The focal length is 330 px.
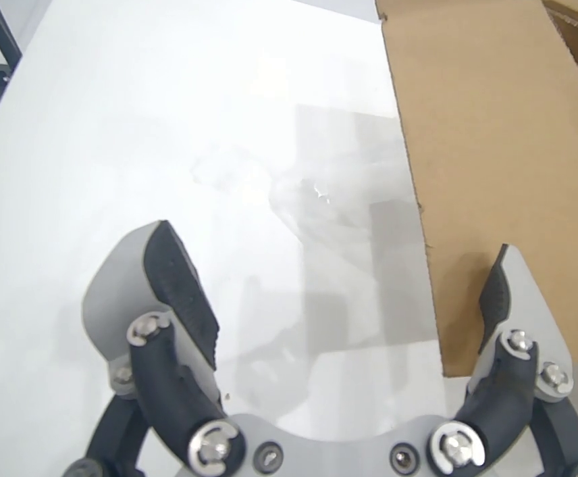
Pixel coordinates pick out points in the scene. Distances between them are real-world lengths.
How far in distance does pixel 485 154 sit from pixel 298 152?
0.183m

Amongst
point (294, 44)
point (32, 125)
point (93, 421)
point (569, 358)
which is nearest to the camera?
point (569, 358)

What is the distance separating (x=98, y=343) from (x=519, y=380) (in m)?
0.104

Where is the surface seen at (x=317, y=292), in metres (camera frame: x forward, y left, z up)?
(0.249, -0.022, -0.042)

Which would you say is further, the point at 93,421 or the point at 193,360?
the point at 93,421

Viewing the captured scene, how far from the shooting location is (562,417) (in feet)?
0.220

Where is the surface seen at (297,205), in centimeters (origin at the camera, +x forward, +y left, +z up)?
(27.4, -0.8, 2.8)

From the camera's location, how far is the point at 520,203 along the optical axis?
129mm

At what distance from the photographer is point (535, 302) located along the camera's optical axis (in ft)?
0.281

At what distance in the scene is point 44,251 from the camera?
0.736 feet

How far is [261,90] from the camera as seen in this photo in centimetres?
31.6

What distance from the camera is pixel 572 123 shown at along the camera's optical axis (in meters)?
0.143

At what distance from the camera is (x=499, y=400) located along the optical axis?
6.3 cm

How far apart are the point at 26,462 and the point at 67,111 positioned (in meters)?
0.237

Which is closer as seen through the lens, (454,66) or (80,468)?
(80,468)

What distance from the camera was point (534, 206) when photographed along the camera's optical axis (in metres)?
0.128

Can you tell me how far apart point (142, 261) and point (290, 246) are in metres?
0.174

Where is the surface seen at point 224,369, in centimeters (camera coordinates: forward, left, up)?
(21.7, 4.2, -8.5)

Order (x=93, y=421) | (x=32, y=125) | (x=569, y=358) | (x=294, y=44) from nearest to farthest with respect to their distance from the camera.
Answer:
(x=569, y=358) → (x=93, y=421) → (x=32, y=125) → (x=294, y=44)

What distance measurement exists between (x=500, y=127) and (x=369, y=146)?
179mm

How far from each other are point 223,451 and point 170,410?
0.055 feet

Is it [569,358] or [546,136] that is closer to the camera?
[569,358]

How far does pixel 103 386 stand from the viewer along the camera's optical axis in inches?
7.93
